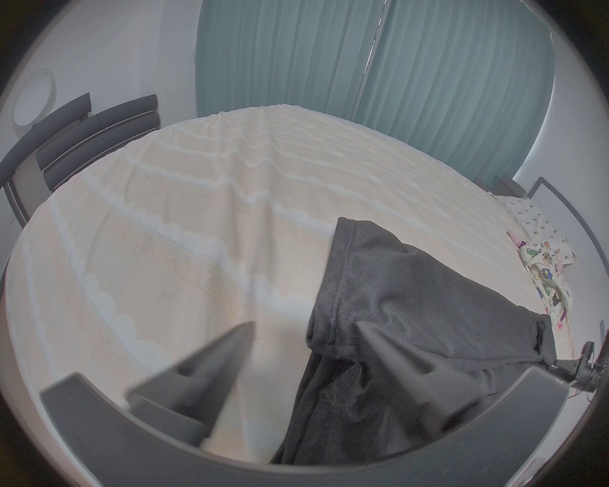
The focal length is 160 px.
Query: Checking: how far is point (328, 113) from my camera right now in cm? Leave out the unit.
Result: 113.4
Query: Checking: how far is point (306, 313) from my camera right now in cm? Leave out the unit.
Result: 9.5
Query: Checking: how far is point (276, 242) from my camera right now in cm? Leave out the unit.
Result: 12.0
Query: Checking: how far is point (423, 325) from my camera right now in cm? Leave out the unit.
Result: 8.6
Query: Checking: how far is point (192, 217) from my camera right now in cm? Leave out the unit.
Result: 12.2
